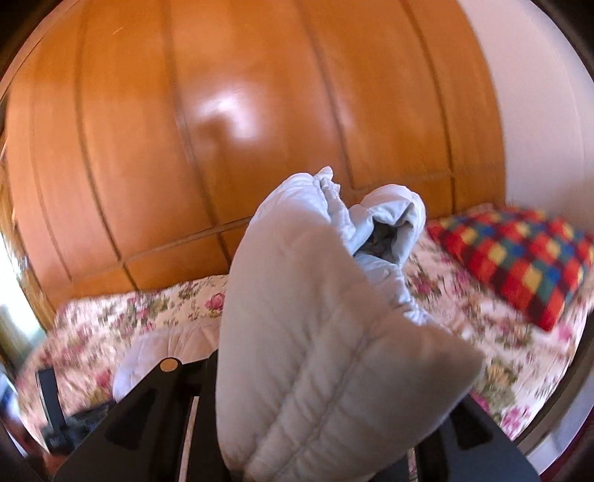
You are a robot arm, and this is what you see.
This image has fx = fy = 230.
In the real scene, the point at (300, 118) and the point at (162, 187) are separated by 42.1 cm, point to point.
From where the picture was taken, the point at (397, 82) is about 48.6 cm away.
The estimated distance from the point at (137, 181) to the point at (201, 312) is 42.0 cm.
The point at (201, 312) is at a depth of 49.0 cm.
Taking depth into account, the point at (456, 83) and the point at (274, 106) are 64.2 cm apart.
